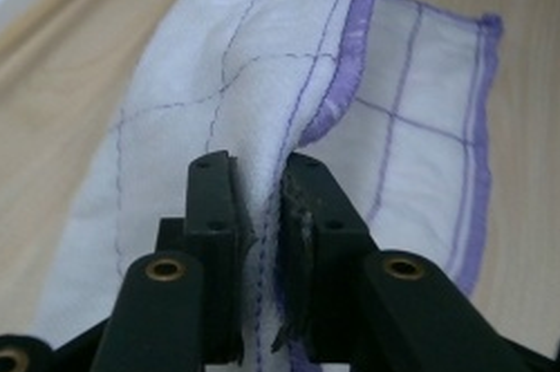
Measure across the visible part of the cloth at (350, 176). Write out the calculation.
True size ≈ 15.4 cm
Opposite edges: (135, 75), (481, 239)
Apparent size = √((481 - 135)² + (239 - 75)²) = 383 px
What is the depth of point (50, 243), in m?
0.18
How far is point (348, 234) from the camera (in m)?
0.07
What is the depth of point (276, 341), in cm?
8.6
